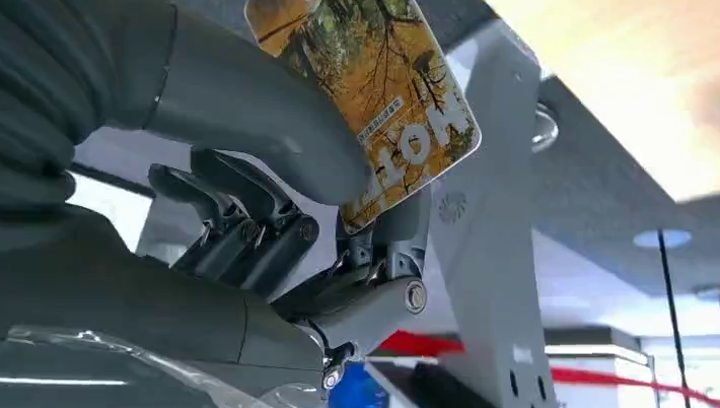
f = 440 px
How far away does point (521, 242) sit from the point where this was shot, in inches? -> It's 41.9 inches away.
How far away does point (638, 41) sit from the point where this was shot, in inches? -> It's 10.8 inches away.
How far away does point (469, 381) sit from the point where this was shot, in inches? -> It's 34.9 inches away.
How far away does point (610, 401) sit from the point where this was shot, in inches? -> It's 159.7 inches away.
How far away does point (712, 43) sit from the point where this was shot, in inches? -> It's 10.5 inches away.
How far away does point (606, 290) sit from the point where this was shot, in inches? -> It's 127.5 inches away.
